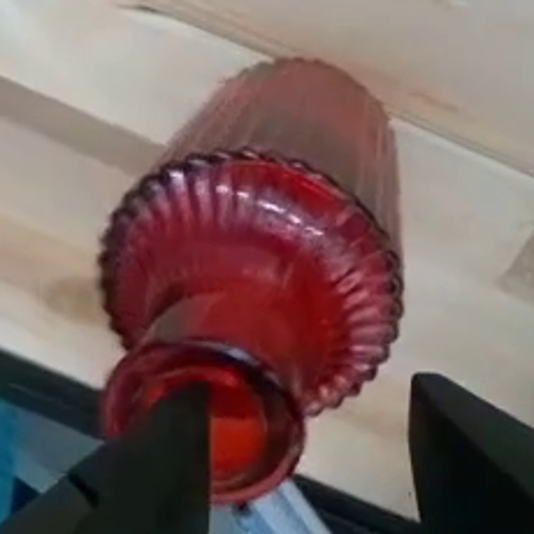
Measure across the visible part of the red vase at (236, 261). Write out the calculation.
Physical span ≈ 5.7 cm
Endpoints: (140, 182), (373, 374)
Span in pixels = √((373 - 140)² + (374 - 182)²) = 302 px
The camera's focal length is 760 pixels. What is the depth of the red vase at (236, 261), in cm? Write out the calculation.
Depth = focal length × physical span / span in pixels = 760 × 5.7 / 302 = 14.3 cm
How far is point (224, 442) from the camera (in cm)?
11.4
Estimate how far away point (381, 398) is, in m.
0.255
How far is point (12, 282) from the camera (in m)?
0.257
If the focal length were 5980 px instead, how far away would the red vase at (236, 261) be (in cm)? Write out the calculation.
Depth = focal length × physical span / span in pixels = 5980 × 5.7 / 302 = 112.9 cm
